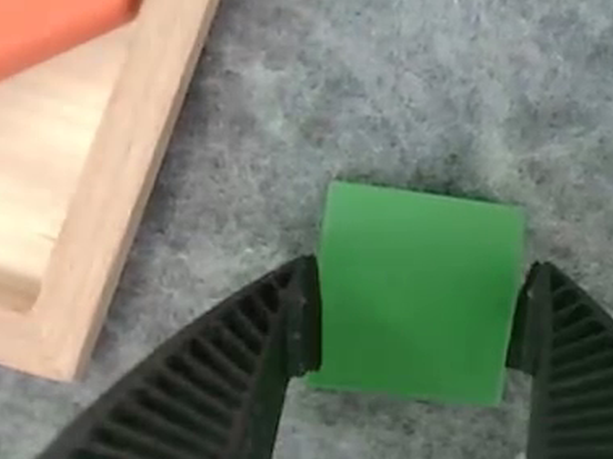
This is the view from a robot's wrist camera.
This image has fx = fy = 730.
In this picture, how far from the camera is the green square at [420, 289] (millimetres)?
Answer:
130 mm.
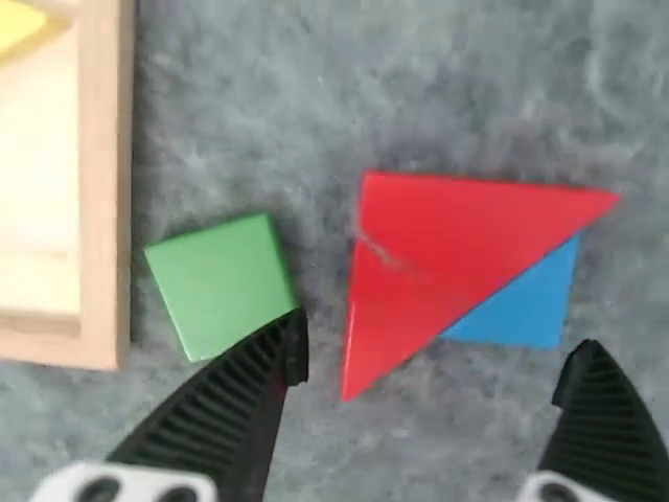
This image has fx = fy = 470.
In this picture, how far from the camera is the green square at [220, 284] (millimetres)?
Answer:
134 mm.
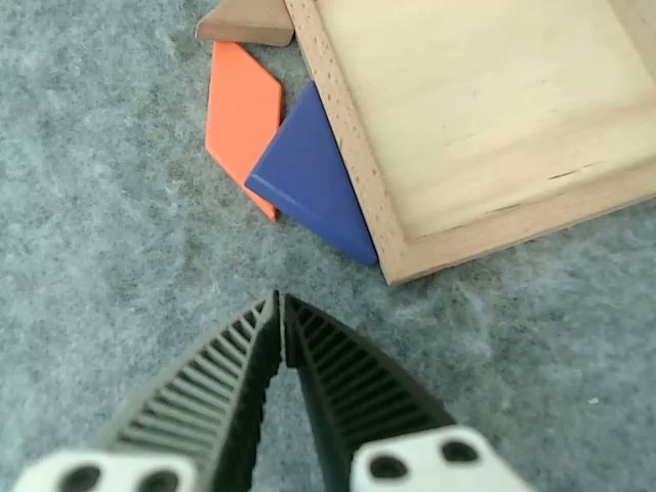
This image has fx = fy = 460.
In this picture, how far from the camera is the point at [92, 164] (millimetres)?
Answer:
148 mm.
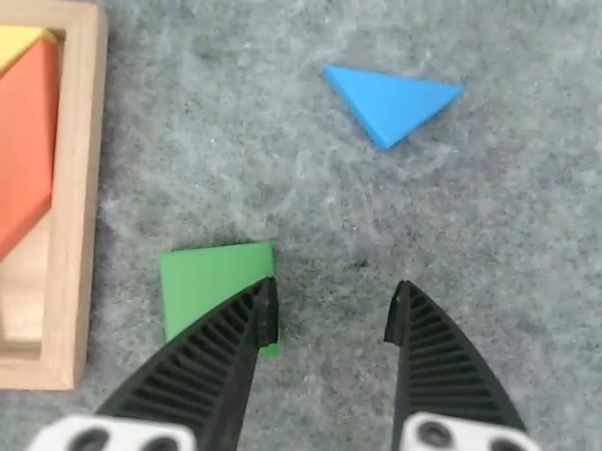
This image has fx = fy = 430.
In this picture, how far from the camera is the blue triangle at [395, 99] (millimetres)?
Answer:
143 mm.
